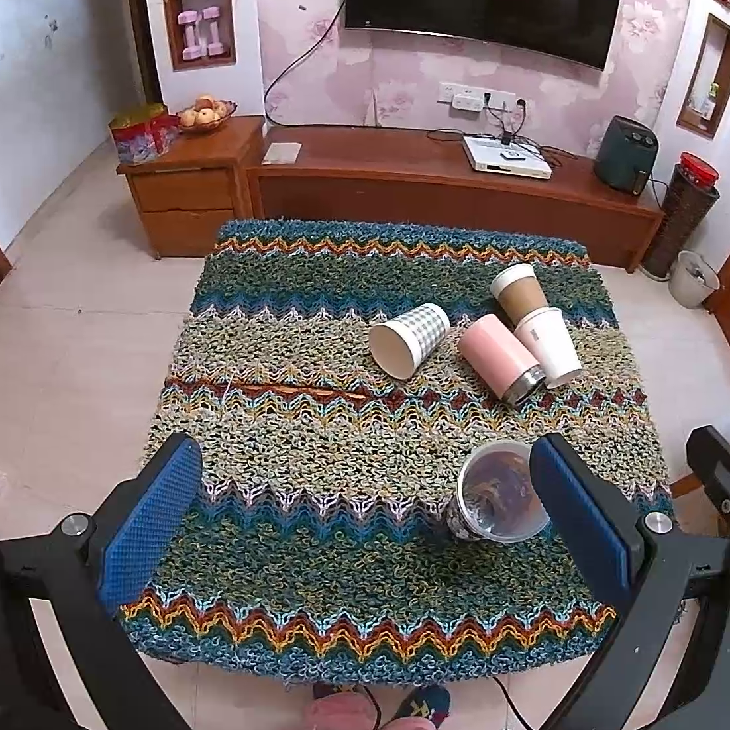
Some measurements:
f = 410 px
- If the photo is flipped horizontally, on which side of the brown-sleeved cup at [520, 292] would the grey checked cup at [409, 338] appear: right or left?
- Right
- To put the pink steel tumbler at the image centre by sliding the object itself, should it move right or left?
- Left
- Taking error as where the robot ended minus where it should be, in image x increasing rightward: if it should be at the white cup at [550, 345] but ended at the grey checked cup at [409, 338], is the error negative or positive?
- Negative
